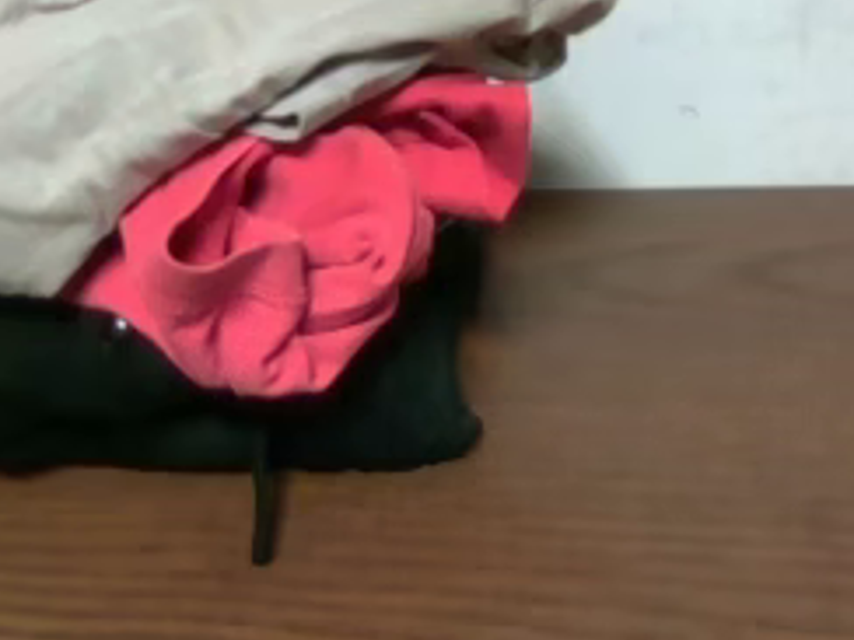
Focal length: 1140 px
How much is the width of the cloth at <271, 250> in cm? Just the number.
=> 6.8
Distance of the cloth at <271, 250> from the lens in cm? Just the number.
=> 34.6
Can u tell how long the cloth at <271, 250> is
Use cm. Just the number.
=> 13.5
